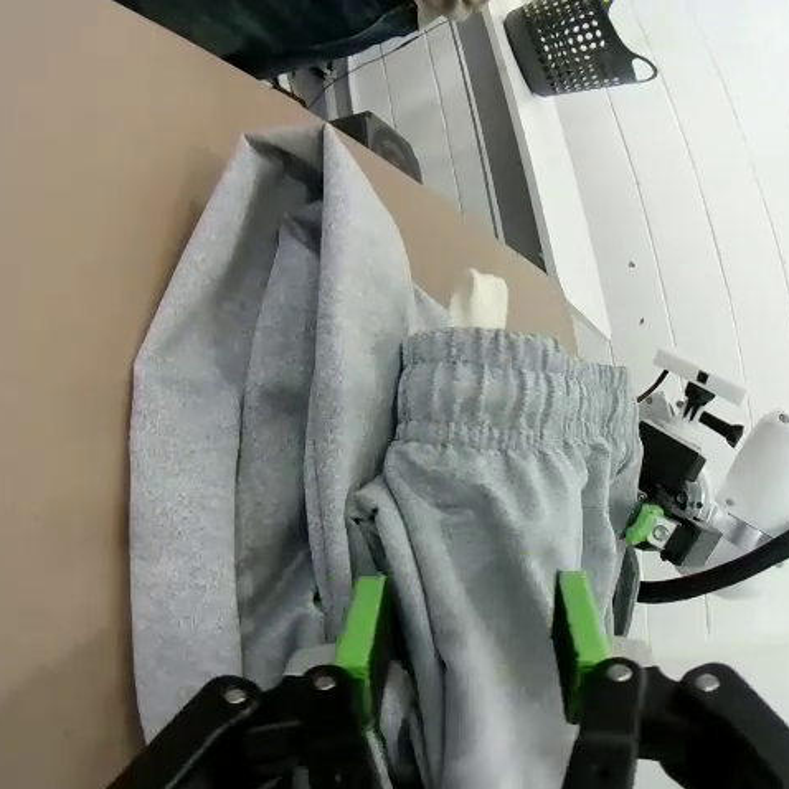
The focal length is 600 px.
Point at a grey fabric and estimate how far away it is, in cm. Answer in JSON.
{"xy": [504, 487], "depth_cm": 15.0}
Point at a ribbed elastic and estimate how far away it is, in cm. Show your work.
Pixel: (486, 388)
Opposite edges: (514, 445), (521, 335)
Size in the image = √((521 - 514)² + (445 - 335)²) = 110 px
Physical size ≈ 3.0 cm
Distance from the camera = focal length × physical size / size in the image = 600 × 3.0 / 110 = 16.4 cm
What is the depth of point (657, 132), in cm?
161.7
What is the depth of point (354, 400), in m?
0.162
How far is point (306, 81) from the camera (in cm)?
177.8
